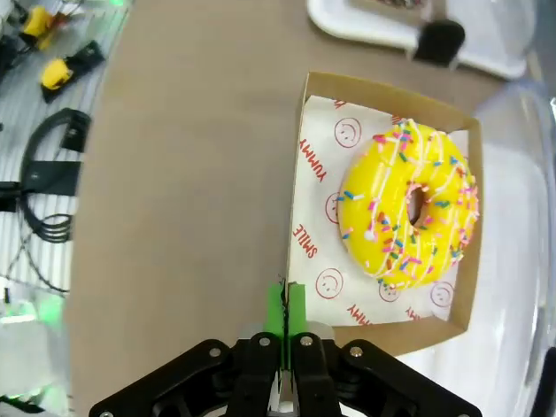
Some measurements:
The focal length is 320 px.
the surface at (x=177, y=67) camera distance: 34 cm.
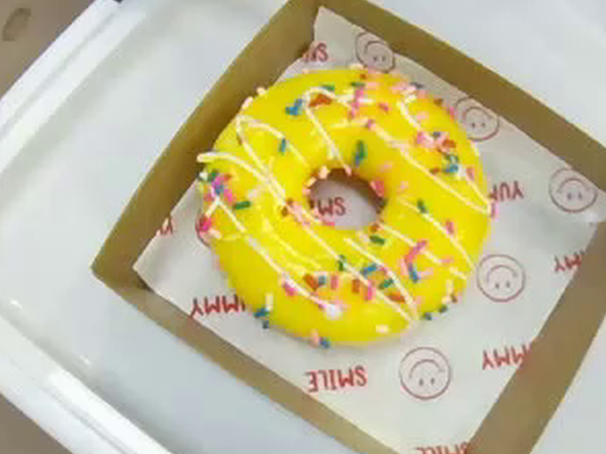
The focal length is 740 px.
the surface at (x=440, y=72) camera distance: 26 cm.
